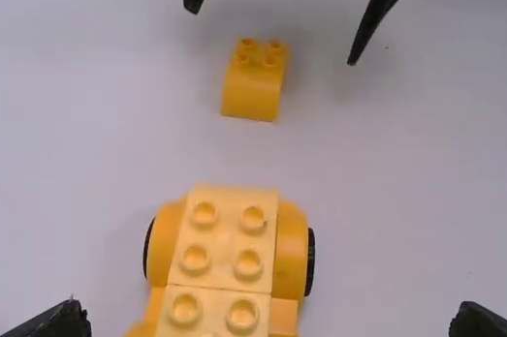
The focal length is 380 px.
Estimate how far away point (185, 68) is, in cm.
23.9
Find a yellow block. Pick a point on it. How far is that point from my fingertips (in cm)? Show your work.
Where the fingertips would meet: at (267, 323), depth ≈ 9.5 cm
Yellow block: at (255, 71), depth ≈ 20.4 cm
Ahead = object depth - fingertip depth = 20.4 - 9.5 = 10.9 cm
Right of the fingertips ≈ -0.6 cm
Down from the fingertips ≈ -9.7 cm
Distance = sqrt(ahead^2 + right^2 + down^2) = sqrt(10.9^2 + (-0.6)^2 + (-9.7)^2) = 14.6 cm
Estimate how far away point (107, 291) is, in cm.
14.9
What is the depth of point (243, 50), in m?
0.213
